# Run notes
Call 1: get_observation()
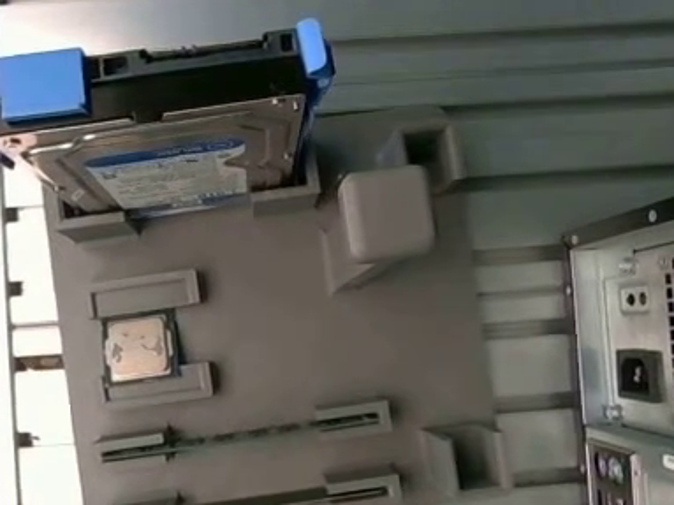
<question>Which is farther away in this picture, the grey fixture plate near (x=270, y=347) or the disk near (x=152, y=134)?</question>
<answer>The grey fixture plate is deeper.</answer>
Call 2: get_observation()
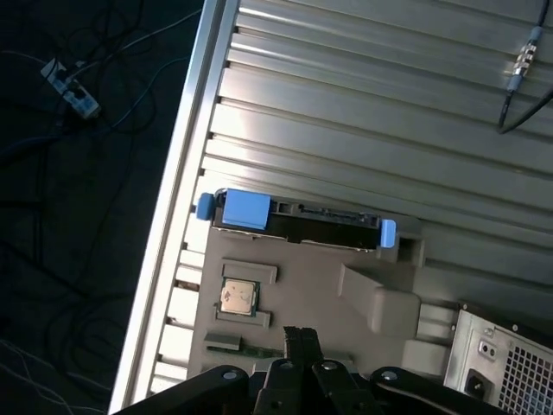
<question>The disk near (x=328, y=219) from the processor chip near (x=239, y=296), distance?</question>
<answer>Approximately 17.1 centimeters.</answer>
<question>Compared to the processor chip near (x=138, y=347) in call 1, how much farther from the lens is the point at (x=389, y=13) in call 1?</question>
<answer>My estimate is 5.2 centimeters.</answer>
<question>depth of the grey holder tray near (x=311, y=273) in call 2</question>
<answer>35.2 centimeters from the camera.</answer>
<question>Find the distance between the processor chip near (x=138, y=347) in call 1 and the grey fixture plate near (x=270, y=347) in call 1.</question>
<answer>Around 6.7 centimeters.</answer>
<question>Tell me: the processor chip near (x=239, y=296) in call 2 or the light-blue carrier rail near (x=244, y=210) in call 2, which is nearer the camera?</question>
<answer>Looks like the light-blue carrier rail.</answer>
